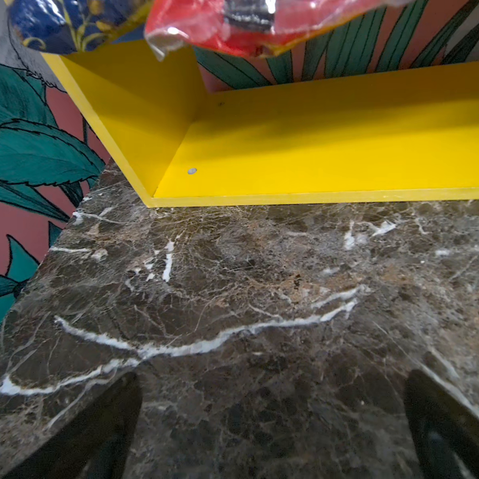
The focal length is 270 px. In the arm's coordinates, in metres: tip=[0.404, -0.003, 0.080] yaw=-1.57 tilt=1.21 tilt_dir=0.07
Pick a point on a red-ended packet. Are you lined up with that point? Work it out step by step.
Red-ended packet: at (247, 28)
Where the gripper would land if lowered straight down: (291, 420)
Error right in the picture ≈ 0.005 m (as if seen from straight overhead; perspective puts the point's pixel left of the landing spot)
Error up in the picture ≈ 0.081 m
Picture right, in the arm's axes = (cos(yaw), sin(yaw)) = (cos(-1.57), sin(-1.57)) = (0.001, -1.000)
Picture up, in the arm's axes = (-sin(yaw), cos(yaw)) = (1.000, 0.001)
Move = error right · picture right + error up · picture up = 0.005 · (0.001, -1.000) + 0.081 · (1.000, 0.001) = (0.081, -0.005) m
Goal = tip + move = (0.404, -0.003) + (0.081, -0.005) = (0.485, -0.008) m
Distance to move = √(0.081² + (-0.005)²) = 0.081 m
Lined up (within 0.02 m)? 0.081 ≥ 0.02, so no
